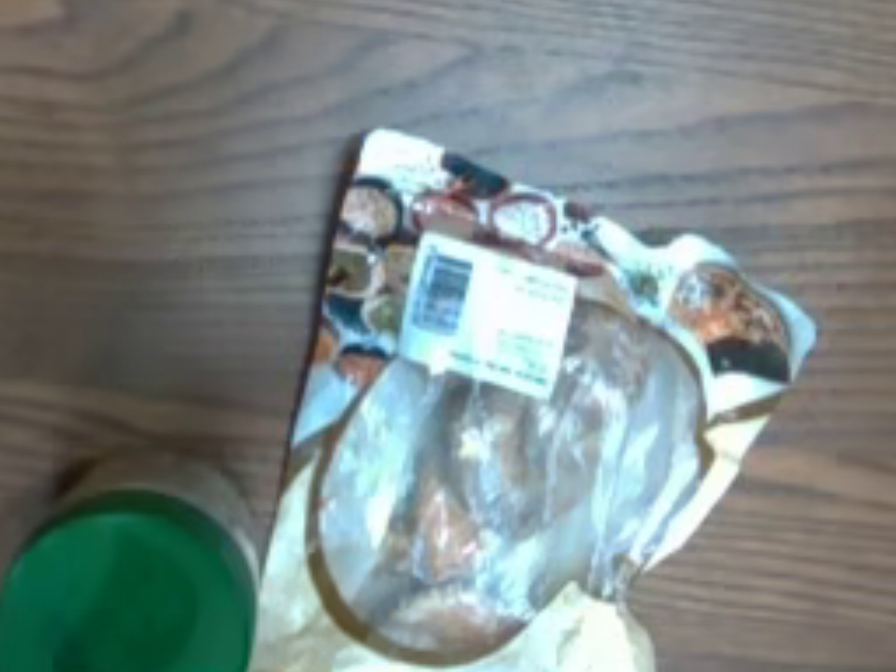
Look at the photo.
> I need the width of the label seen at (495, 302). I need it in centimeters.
4.8
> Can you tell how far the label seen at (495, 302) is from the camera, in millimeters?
340
